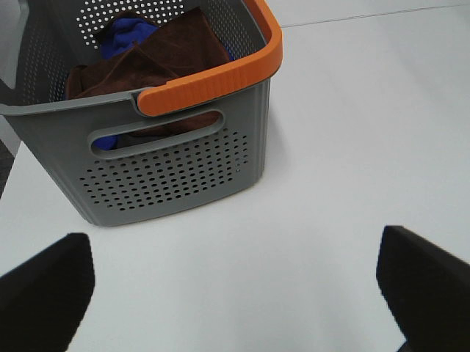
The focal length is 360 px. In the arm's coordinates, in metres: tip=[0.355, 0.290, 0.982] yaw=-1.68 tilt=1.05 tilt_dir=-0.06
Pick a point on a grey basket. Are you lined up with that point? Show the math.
Grey basket: at (134, 183)
Spot straight below the gripper: below the image
Offset right in the image: about -0.109 m
Offset up in the image: about 0.162 m
Image right, in the arm's axes = (cos(yaw), sin(yaw)) = (cos(-1.68), sin(-1.68)) = (-0.109, -0.994)
Image up, in the arm's axes = (-sin(yaw), cos(yaw)) = (0.994, -0.109)
Move = offset right * image right + offset up * image up = -0.109 * (-0.109, -0.994) + 0.162 * (0.994, -0.109) = (0.173, 0.091) m
Goal = tip + move = (0.355, 0.290) + (0.173, 0.091) = (0.528, 0.381) m
Distance to move = sqrt(0.173^2 + 0.091^2) = 0.195 m
Lined up (within 0.02 m)? 0.195 >= 0.02, so no
